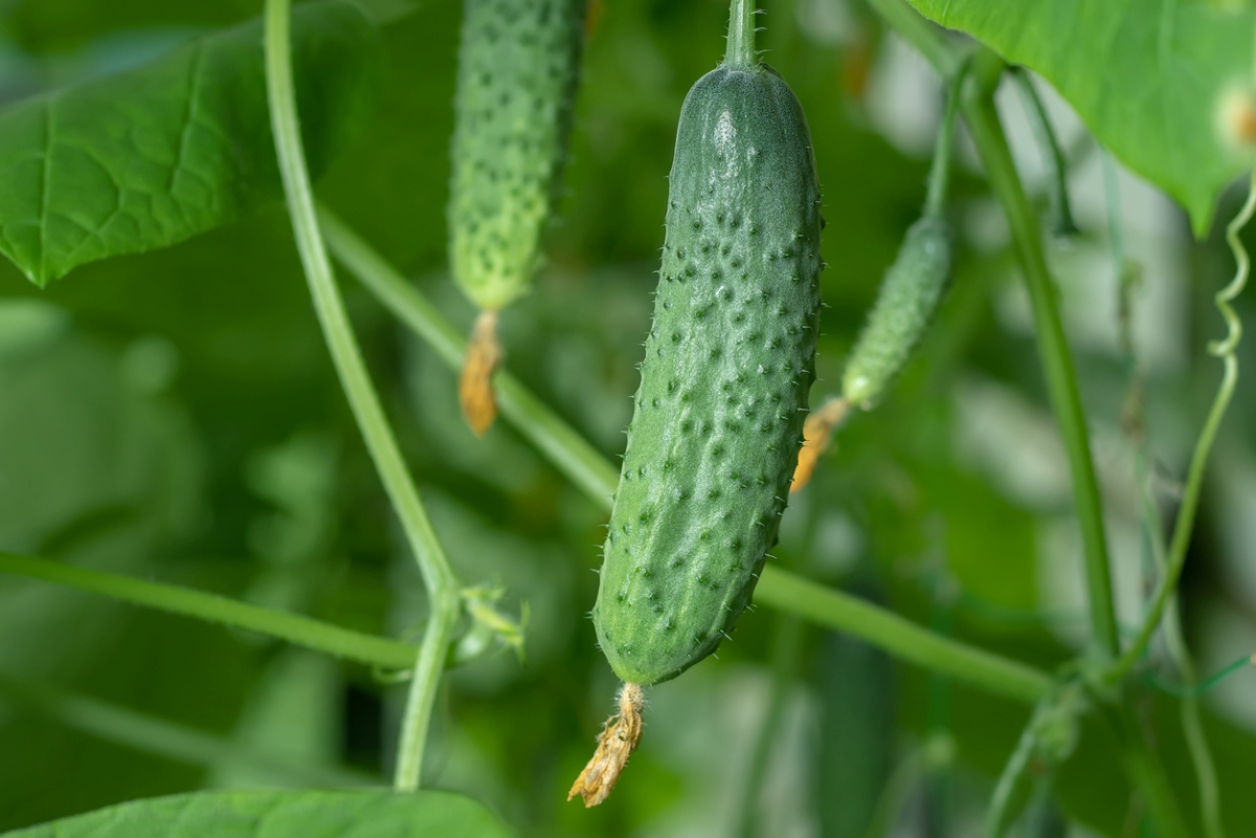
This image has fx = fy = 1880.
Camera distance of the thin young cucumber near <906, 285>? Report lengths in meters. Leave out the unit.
0.364
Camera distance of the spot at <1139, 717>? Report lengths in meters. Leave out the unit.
0.414
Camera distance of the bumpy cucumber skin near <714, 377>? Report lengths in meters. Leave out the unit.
0.318
